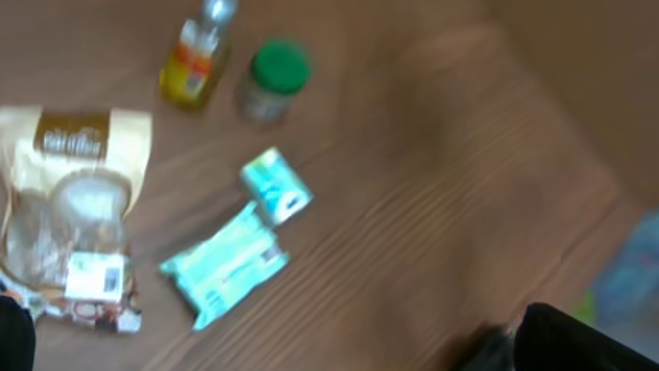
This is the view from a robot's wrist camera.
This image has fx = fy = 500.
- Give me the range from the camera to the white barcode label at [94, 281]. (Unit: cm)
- about 44.7 centimetres
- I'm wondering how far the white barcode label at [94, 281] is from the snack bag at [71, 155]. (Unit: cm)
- about 12.8 centimetres
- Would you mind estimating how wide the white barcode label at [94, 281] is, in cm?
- about 4.8 centimetres
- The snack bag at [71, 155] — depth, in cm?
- about 49.4 centimetres
